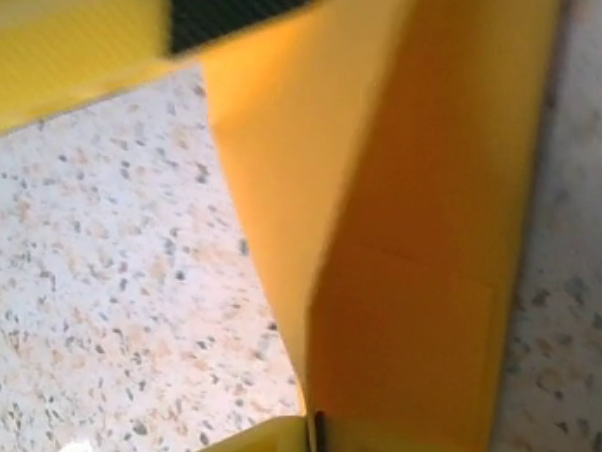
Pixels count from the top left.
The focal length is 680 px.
Operator: The folded orange paper at 426,210 to pixel 471,397, how far (meters)? Leave out the unit.
Robot: 0.027
Operator: How far is pixel 443,316 from me, looking through this camera (meters)? Leave out the unit.
Robot: 0.099
Operator: is the camera less than 0.05 meters away from the folded orange paper at 426,210
Answer yes or no.
Robot: no
Operator: Pixel 165,374 is how far from pixel 166,30 (meters)? Leave out the unit.
Robot: 0.082
Operator: depth from camera for pixel 185,161
I need it in meters. Leave out the unit.
Robot: 0.134
